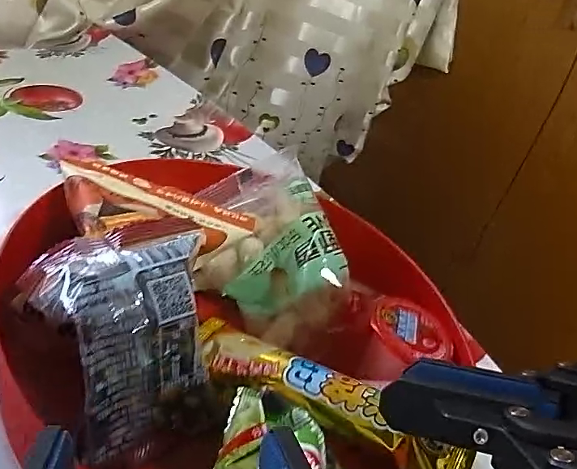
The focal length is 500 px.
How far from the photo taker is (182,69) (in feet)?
2.24

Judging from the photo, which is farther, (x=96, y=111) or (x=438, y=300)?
(x=96, y=111)

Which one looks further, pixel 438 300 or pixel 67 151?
pixel 67 151

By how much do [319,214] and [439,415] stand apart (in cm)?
12.2

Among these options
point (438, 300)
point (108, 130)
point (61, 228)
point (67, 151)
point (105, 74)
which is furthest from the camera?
point (105, 74)

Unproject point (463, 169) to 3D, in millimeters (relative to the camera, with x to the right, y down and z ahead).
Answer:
(346, -133, 933)

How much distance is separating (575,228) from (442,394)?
813 millimetres

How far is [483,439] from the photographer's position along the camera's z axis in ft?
0.43

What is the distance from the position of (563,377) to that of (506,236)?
0.80 meters

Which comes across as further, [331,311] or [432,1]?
[432,1]

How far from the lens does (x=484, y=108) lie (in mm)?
879

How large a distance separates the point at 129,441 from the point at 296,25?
763mm

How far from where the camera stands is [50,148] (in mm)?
336

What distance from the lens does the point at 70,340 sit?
13.5 cm

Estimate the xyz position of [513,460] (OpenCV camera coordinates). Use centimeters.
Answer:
(6.5, 5.6, 11.6)

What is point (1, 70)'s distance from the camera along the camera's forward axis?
433mm

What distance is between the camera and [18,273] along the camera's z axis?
6.77 inches

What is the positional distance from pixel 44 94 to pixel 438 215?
0.78m

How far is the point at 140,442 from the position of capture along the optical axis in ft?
0.48

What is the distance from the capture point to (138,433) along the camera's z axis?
0.14 meters

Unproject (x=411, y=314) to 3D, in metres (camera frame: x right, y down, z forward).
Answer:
(0.062, 0.037, 0.240)

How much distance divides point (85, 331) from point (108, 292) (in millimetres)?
14

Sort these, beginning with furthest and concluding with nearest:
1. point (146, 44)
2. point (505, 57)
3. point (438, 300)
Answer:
point (505, 57) → point (146, 44) → point (438, 300)
